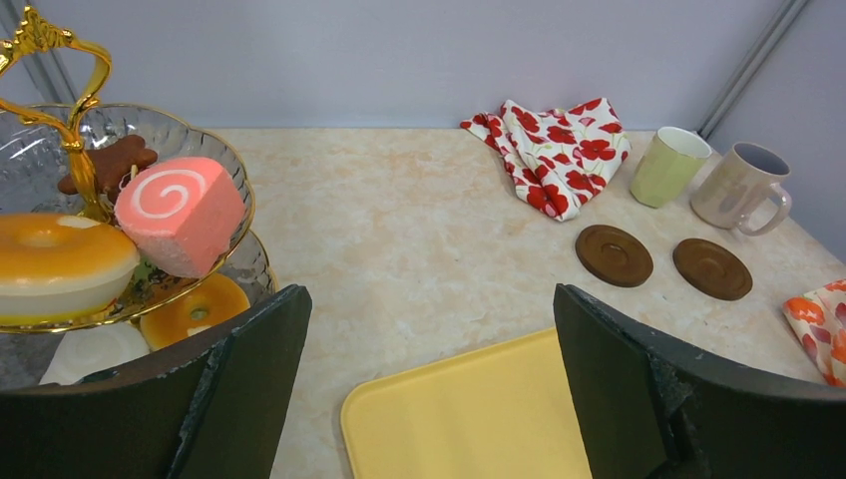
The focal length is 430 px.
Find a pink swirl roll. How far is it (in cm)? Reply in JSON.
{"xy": [181, 205], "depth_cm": 21.3}
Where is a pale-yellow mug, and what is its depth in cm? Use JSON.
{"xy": [676, 155], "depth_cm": 63.6}
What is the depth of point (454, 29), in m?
0.680
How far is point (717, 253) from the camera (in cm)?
64.5
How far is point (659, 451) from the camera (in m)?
0.083
